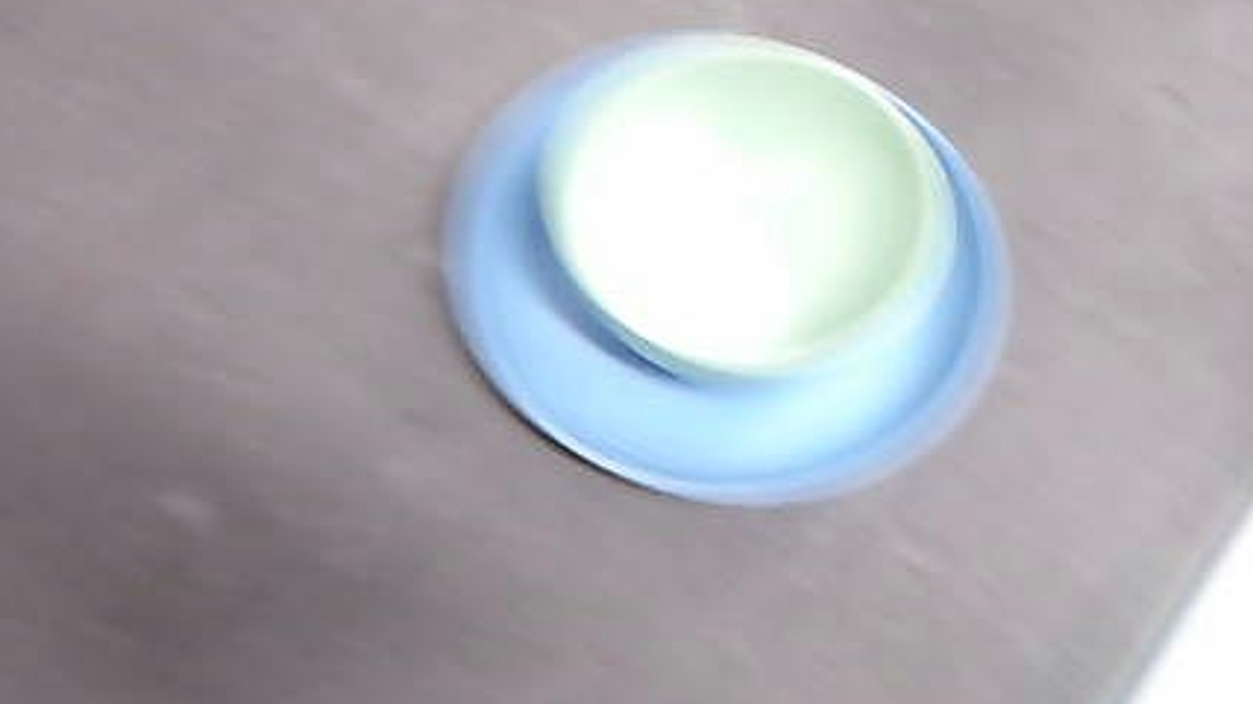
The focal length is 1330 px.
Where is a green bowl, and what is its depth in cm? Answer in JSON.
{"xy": [746, 206], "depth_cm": 53.5}
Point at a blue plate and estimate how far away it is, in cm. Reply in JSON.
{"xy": [805, 438], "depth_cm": 48.9}
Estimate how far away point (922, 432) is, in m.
0.503
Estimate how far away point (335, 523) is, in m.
0.459
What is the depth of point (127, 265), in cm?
49.1
